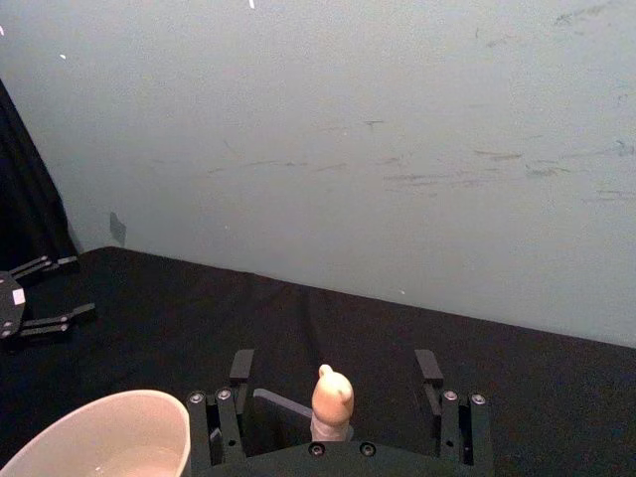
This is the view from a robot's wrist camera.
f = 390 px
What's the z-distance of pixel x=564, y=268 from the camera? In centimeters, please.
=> 36.5 cm
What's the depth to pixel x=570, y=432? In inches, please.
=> 11.6 in
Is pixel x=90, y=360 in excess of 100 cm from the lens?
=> no
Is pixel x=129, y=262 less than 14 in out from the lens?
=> no
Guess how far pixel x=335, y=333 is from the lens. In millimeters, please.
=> 446 mm
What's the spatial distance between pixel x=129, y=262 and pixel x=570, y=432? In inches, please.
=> 28.4 in
